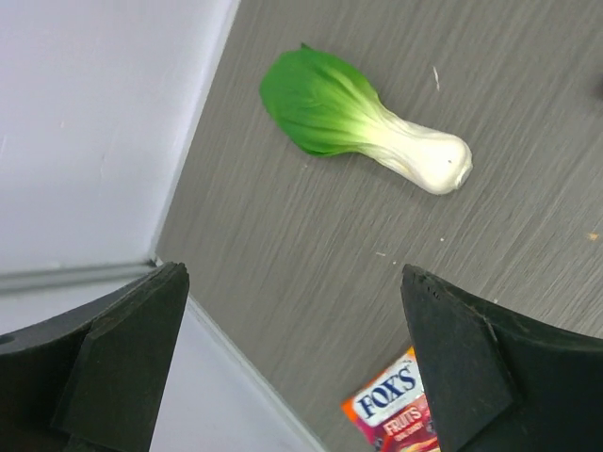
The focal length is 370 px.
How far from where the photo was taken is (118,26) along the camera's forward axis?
0.474 metres

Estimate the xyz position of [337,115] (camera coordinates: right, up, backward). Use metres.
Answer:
(0.034, 0.110, -0.361)

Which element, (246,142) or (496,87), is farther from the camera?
(246,142)

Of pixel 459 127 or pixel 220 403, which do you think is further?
pixel 220 403

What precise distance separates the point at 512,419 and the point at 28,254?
2.165ft

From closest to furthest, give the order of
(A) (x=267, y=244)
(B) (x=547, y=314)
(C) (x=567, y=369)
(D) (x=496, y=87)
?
(C) (x=567, y=369) → (B) (x=547, y=314) → (D) (x=496, y=87) → (A) (x=267, y=244)

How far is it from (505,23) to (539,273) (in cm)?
22.3

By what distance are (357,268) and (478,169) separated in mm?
161

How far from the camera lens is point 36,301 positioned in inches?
21.14

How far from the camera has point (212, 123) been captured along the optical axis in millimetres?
565

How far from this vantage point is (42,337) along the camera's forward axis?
0.245 ft

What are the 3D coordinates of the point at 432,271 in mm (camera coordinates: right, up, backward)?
(130, -44, -368)

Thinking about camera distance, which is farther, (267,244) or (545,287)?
(267,244)

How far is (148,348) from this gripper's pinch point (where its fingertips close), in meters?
0.061

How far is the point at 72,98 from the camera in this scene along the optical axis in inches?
18.95

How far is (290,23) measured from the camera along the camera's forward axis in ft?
1.548

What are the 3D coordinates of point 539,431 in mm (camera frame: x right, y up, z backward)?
(45, -38, -69)

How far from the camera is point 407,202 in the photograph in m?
0.382

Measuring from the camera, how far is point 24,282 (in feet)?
1.774

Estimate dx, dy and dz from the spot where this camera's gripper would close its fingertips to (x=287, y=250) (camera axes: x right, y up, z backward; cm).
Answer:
(-1.5, -1.1, -33.0)

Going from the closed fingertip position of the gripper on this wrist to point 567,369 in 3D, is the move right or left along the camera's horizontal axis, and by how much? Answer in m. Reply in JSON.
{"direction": "right", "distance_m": 0.046}

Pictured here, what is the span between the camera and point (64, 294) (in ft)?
1.873

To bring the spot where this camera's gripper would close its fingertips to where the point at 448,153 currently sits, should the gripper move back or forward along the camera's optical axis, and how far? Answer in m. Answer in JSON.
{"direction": "forward", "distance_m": 0.157}

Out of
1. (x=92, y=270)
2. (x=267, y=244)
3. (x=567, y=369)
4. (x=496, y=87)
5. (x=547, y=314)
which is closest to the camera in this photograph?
(x=567, y=369)

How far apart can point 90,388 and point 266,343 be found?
0.440m

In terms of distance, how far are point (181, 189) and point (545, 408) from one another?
61.0 centimetres

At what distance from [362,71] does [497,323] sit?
382 millimetres
